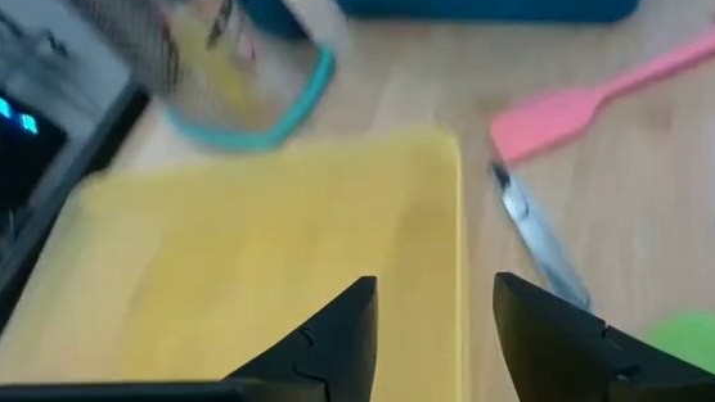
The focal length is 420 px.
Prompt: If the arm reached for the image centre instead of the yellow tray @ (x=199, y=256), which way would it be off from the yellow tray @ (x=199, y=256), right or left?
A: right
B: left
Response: A

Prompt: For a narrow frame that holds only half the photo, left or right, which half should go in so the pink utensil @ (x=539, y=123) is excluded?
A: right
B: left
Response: B

